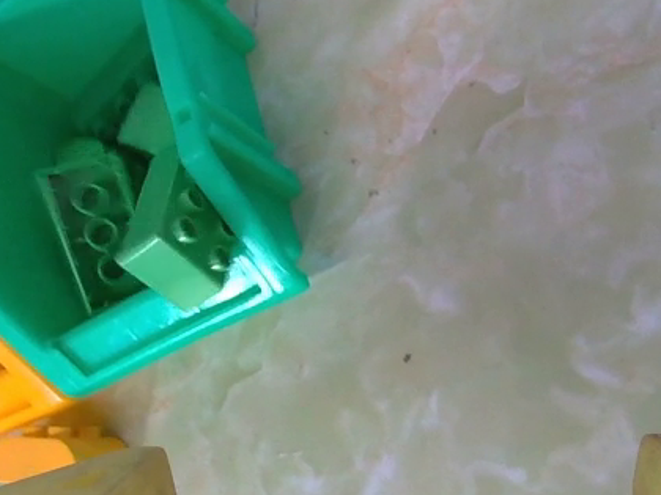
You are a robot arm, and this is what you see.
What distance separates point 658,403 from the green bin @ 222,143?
Somewhere around 17.2 centimeters.
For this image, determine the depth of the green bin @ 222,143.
The camera is 22.0 centimeters from the green bin @ 222,143.
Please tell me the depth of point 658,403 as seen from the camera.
Maybe 19.2 centimeters.
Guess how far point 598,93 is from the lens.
About 22.6 centimeters.
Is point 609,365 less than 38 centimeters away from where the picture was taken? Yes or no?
Yes.
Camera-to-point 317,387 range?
Approximately 25.5 centimeters.
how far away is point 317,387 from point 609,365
Roughly 11.5 centimeters in a straight line.
